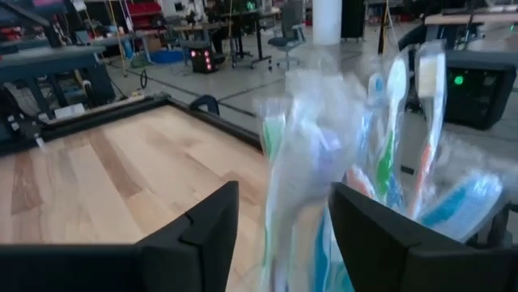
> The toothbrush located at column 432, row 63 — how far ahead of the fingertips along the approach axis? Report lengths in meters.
0.104m
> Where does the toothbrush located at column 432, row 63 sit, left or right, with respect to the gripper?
right
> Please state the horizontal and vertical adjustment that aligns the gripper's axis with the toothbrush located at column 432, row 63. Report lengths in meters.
0.116m right, then 0.046m up
